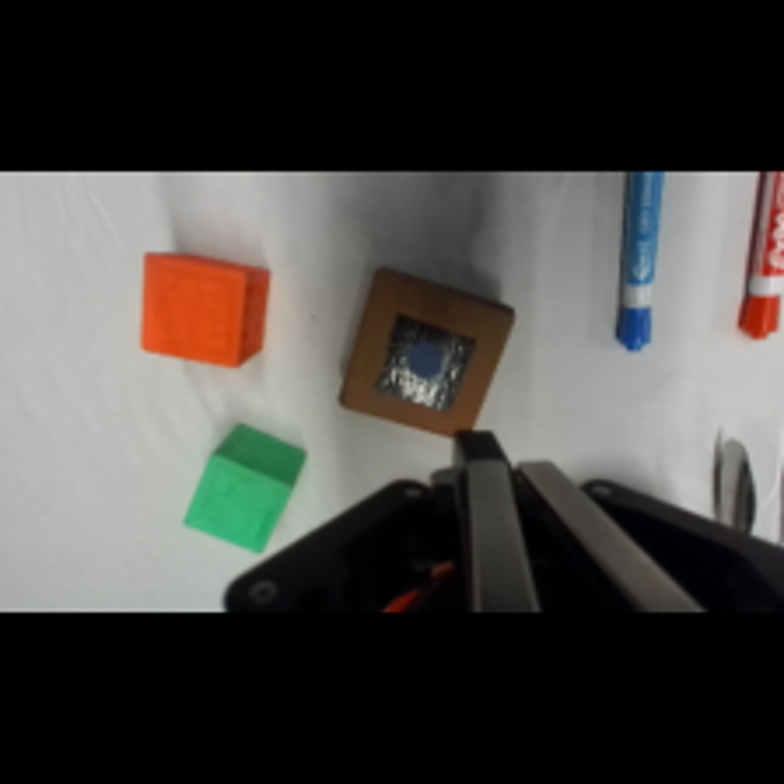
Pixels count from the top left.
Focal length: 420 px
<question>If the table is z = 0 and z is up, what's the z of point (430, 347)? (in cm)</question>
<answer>3.7</answer>
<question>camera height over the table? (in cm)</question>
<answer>29.8</answer>
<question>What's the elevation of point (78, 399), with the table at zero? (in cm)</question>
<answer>0.0</answer>
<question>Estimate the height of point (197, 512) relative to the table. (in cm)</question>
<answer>5.3</answer>
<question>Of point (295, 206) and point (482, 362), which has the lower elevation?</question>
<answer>point (295, 206)</answer>
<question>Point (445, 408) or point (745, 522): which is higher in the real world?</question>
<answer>point (445, 408)</answer>
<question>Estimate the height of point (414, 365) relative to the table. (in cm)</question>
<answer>3.7</answer>
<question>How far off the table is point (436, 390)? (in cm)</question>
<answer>3.7</answer>
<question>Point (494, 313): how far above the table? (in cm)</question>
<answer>3.7</answer>
